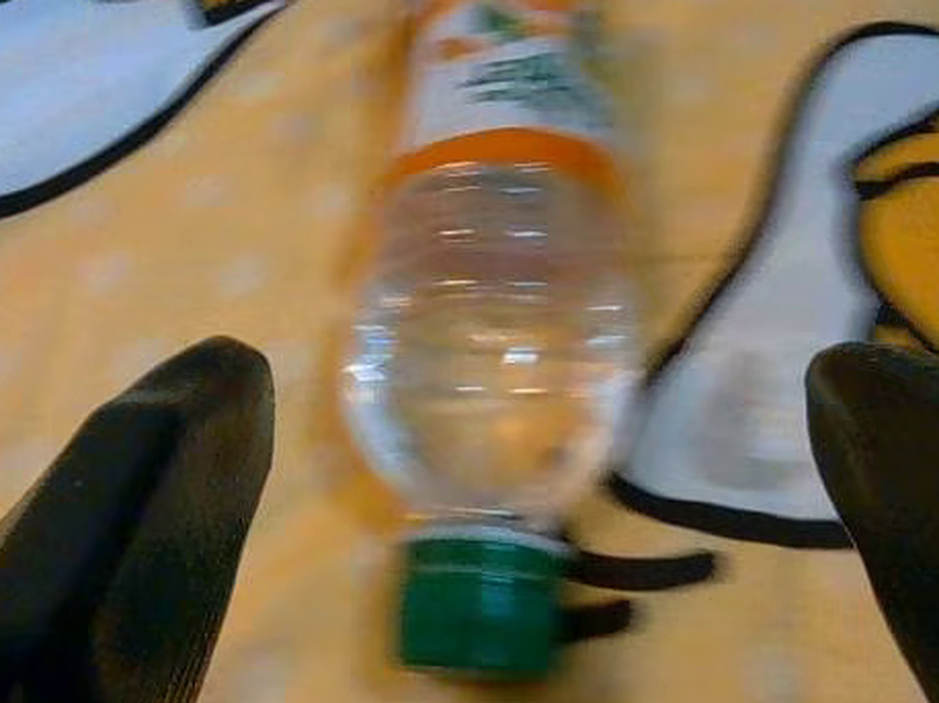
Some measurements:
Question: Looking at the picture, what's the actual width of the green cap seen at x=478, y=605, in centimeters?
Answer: ~2.8 centimeters

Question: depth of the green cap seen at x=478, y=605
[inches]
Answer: ~5.4 inches

